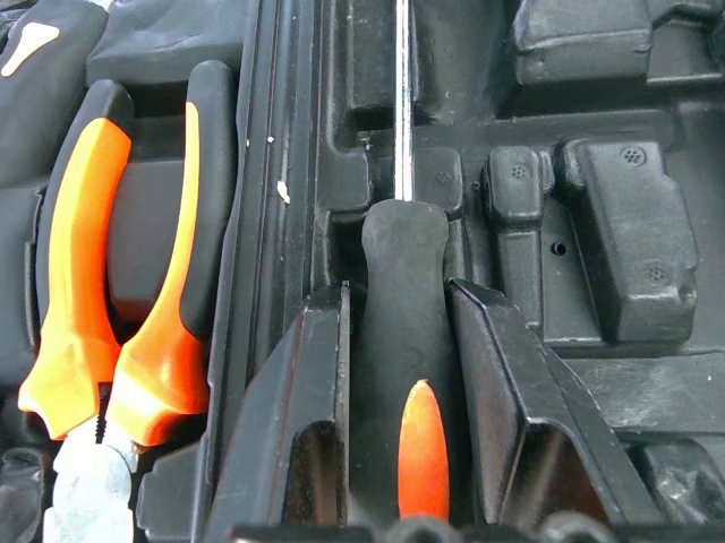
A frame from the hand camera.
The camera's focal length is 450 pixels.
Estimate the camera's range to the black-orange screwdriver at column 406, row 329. ~8.5 centimetres
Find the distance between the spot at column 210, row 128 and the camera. ~12.3 centimetres
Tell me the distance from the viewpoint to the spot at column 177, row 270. ~11.1 centimetres
